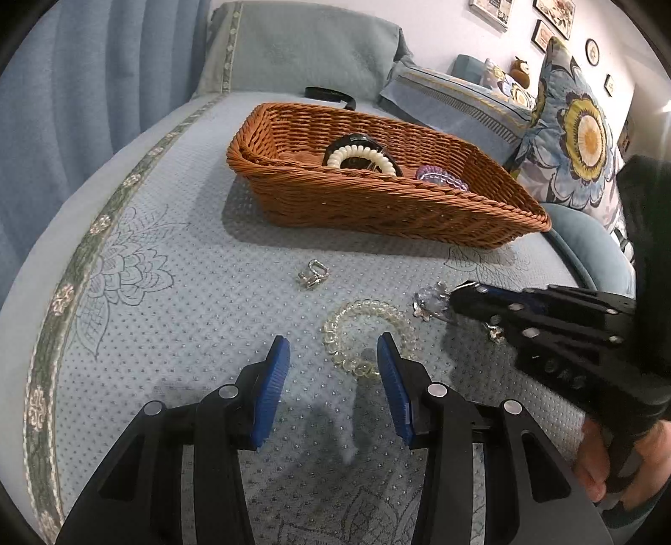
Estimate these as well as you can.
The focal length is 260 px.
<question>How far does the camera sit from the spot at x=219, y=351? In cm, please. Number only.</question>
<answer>11.8</answer>
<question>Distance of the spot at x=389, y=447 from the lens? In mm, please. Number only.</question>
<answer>100</answer>
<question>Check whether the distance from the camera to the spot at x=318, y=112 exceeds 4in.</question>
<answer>yes</answer>
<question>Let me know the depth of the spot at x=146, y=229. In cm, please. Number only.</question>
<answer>16.8</answer>
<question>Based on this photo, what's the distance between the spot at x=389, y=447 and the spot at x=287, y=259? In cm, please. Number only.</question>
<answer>12.8</answer>
